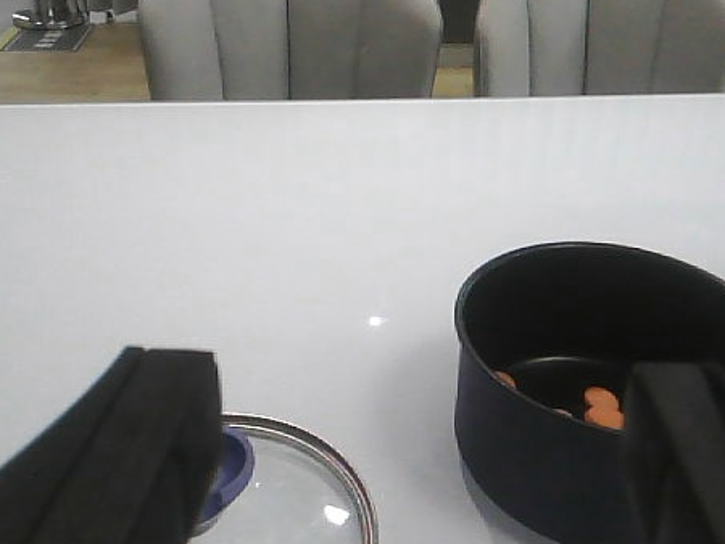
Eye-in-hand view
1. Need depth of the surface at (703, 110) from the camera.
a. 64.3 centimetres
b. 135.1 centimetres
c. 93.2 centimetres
c. 93.2 centimetres
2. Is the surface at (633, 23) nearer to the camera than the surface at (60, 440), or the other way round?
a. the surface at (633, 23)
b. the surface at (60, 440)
b. the surface at (60, 440)
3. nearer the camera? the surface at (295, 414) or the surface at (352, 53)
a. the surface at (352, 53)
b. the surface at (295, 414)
b. the surface at (295, 414)
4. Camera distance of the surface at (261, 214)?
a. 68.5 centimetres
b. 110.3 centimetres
a. 68.5 centimetres
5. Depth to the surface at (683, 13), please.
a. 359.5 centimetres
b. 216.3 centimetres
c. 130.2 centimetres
c. 130.2 centimetres
